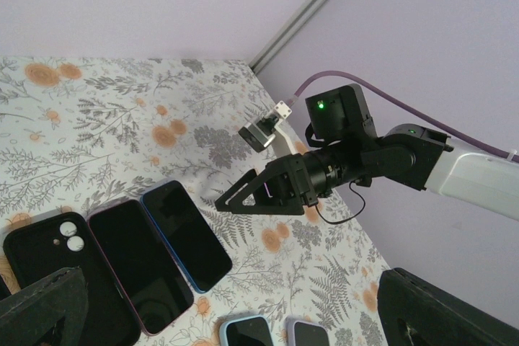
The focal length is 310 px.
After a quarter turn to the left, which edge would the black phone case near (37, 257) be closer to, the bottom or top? Bottom.
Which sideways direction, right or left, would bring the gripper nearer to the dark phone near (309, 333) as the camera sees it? Right.
